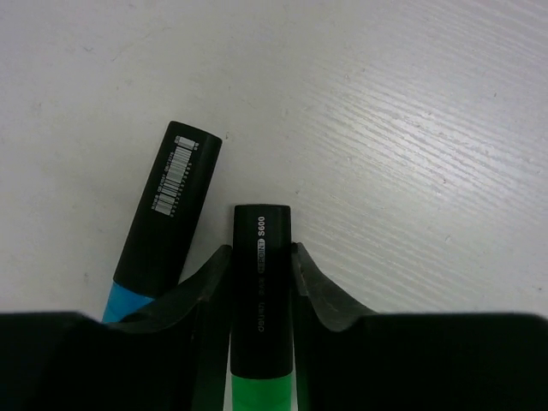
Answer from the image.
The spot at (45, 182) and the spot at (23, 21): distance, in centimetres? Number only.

7.0

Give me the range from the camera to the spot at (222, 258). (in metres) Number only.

0.122

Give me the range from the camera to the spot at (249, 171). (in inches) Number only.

5.8

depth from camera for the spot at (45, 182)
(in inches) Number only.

6.0

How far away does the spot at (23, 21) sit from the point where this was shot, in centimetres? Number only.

14.5

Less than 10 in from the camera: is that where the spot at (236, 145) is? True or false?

True.

